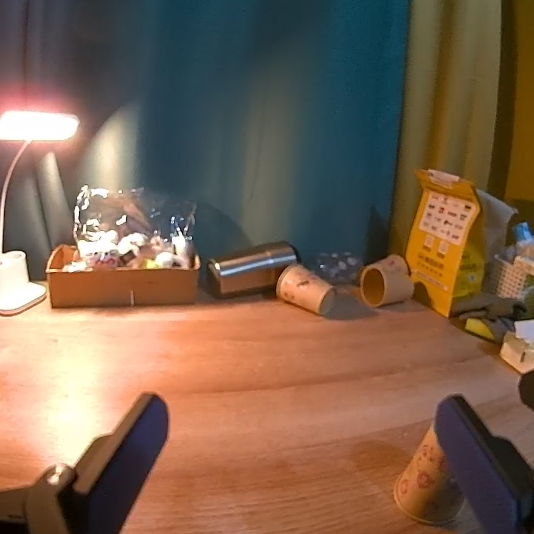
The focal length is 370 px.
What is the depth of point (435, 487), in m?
0.26
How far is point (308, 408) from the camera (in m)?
0.40
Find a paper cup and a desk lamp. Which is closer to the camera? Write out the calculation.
Paper cup: at (299, 287), depth ≈ 61.4 cm
Desk lamp: at (8, 289), depth ≈ 47.9 cm
Compare the depths: 47.9 < 61.4
Closer to the camera: desk lamp
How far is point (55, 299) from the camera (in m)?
0.51
